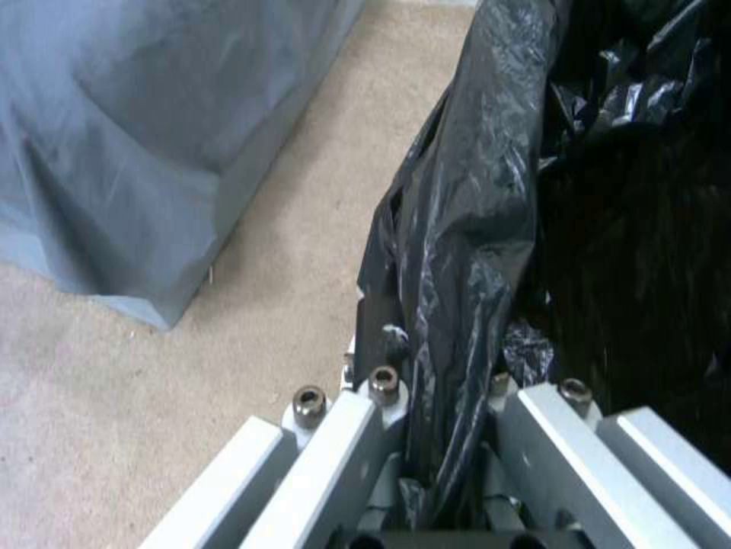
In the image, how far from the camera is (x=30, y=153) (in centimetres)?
29.8

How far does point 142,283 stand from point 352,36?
0.643 metres

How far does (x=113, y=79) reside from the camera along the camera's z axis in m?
0.322

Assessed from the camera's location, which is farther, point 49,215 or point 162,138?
point 162,138

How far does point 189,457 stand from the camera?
0.436 meters

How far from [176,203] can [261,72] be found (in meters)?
0.209

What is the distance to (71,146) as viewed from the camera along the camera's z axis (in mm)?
306

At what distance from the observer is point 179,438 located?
448 mm

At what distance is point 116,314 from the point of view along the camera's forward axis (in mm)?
544

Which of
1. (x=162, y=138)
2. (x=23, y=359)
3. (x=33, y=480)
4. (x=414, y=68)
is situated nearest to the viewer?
(x=162, y=138)

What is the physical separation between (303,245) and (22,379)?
406 mm

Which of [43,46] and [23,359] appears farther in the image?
[23,359]

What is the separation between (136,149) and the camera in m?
0.333

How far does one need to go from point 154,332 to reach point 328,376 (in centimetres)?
26.0

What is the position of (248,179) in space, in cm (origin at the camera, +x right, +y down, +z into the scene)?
(-18.4, -11.9, 58.7)

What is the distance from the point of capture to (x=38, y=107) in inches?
11.64

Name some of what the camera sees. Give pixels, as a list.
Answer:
- black bag liner (458,229)

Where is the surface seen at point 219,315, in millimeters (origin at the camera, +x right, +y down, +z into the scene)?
(-206, 37, 527)
